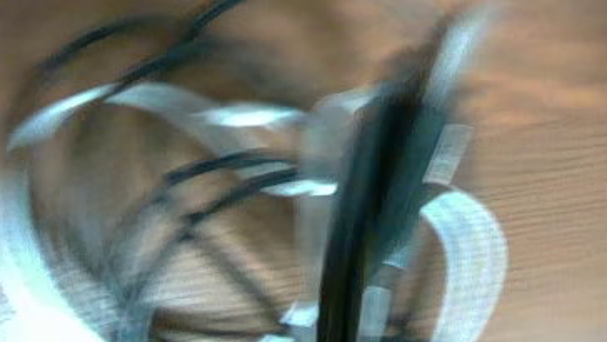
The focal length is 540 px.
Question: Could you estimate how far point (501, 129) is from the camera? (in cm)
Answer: 27.5 cm

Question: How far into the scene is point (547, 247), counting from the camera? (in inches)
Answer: 11.5 in

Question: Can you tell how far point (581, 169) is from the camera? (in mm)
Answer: 302 mm

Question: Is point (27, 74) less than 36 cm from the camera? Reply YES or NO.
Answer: YES

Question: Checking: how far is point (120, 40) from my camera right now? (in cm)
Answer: 19.9 cm

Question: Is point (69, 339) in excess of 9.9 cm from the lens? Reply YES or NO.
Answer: YES

